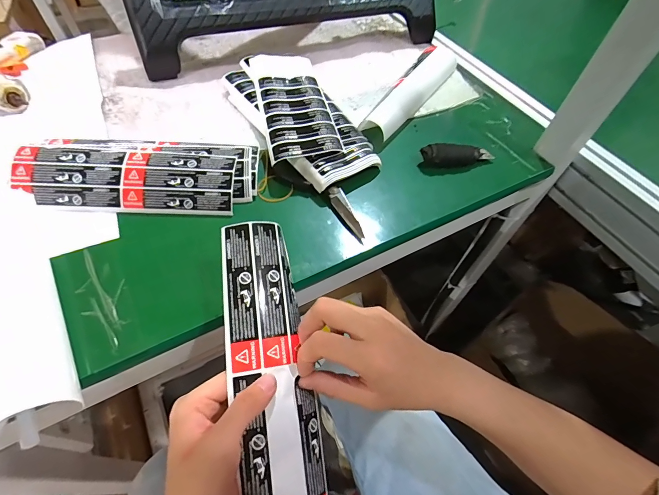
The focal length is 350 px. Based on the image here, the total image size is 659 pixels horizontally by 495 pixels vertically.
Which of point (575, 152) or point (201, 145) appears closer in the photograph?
point (201, 145)

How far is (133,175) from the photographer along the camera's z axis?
15.13 inches

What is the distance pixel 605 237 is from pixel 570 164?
0.110m

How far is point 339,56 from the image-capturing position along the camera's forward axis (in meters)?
0.572

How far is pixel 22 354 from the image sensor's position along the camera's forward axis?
0.895 feet

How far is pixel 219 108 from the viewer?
484mm

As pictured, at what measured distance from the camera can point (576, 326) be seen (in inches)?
33.19

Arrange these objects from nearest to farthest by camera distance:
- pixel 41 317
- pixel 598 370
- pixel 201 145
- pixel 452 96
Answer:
pixel 41 317, pixel 201 145, pixel 452 96, pixel 598 370

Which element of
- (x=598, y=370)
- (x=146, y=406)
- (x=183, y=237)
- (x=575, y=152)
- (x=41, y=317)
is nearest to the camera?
(x=41, y=317)

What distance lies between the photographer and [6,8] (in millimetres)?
1364

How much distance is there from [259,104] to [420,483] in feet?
1.683

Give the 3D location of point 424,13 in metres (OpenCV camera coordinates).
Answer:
(0.158, -0.392, 0.579)

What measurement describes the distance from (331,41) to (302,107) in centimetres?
24.0

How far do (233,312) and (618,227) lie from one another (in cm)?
49.3

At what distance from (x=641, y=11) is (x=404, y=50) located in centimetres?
32.6

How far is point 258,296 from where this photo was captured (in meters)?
0.282

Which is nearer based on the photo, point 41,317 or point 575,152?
point 41,317

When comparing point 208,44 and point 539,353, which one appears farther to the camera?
point 539,353

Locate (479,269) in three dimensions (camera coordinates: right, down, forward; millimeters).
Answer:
(297, 45, 687)

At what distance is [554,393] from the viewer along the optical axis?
3.140ft

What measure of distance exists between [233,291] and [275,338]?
51 millimetres

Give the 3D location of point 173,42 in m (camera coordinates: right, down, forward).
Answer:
(-0.223, -0.292, 0.494)

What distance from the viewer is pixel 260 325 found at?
0.277 meters
